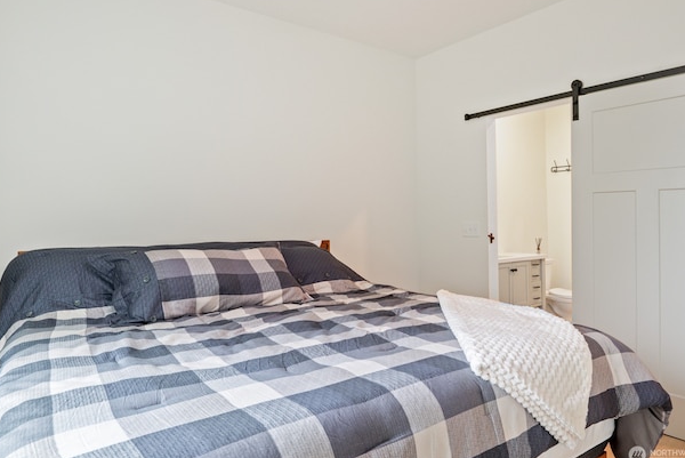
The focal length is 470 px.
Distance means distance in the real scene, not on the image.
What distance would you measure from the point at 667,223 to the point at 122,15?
3.01 m

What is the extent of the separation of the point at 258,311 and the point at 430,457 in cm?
110

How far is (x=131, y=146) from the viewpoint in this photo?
249 cm

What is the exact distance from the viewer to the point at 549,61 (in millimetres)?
2880

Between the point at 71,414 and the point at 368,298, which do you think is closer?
the point at 71,414

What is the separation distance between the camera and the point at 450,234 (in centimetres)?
356

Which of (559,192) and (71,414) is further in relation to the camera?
(559,192)

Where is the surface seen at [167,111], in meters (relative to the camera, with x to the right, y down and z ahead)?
(-0.97, -0.65, 2.59)

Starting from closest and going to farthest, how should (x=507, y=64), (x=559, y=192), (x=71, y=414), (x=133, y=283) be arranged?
(x=71, y=414), (x=133, y=283), (x=507, y=64), (x=559, y=192)

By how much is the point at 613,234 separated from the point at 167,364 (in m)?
2.41

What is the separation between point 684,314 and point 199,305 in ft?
7.64

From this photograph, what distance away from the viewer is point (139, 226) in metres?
2.51

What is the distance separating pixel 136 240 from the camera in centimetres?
250

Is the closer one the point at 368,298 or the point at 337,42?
the point at 368,298

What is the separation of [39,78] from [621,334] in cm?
328

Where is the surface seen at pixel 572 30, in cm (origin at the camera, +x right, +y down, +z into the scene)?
(137, -118, 275)

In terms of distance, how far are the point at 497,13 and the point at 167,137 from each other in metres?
2.17

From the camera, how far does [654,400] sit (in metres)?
1.48

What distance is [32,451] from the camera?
2.50 feet

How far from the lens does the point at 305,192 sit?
10.3 ft

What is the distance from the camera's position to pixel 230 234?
2819 millimetres

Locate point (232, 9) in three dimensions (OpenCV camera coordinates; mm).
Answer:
(-661, -1316, 2808)

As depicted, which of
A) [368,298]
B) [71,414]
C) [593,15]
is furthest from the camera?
[593,15]
